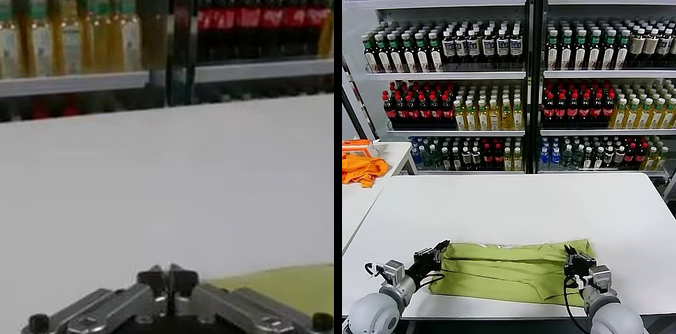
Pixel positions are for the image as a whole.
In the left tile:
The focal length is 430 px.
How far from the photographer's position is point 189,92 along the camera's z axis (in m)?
1.05

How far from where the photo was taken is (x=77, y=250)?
30.9 cm

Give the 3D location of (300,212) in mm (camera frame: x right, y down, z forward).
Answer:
(115, 39, 375)

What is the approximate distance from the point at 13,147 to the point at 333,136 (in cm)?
37.8

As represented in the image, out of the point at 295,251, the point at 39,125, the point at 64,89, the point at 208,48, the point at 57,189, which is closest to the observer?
the point at 295,251

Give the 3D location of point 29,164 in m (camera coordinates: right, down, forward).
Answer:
(-0.140, -0.003, 0.423)

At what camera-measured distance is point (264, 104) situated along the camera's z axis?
2.049 feet

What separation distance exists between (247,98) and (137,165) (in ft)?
3.29

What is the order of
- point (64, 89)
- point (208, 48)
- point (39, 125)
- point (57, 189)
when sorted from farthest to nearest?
1. point (208, 48)
2. point (64, 89)
3. point (39, 125)
4. point (57, 189)

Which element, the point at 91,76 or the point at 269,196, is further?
the point at 91,76

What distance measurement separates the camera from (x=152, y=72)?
106.6 centimetres

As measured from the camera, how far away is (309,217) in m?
0.37

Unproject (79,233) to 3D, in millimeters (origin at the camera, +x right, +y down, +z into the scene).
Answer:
(-68, 51, 327)

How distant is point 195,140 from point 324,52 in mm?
958

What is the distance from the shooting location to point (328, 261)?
1.043ft

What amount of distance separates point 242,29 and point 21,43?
0.58 metres

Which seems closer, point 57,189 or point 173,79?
point 57,189

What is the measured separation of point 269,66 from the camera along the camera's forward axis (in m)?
1.19

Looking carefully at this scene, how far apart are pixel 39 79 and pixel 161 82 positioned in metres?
0.29

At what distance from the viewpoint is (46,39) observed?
983 millimetres

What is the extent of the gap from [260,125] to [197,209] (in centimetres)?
22.5

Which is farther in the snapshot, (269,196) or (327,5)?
(327,5)

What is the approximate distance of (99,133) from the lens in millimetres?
499
